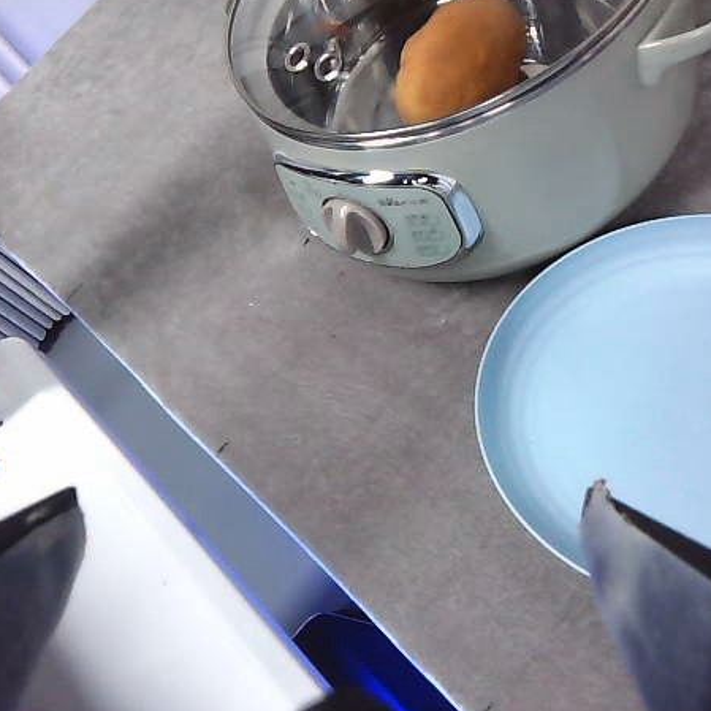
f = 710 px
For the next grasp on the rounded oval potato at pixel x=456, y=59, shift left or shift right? Right!
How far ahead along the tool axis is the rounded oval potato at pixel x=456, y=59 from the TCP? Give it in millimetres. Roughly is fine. 300 mm ahead.
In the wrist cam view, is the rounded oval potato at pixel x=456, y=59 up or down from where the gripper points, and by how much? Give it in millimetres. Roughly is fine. About 88 mm up.
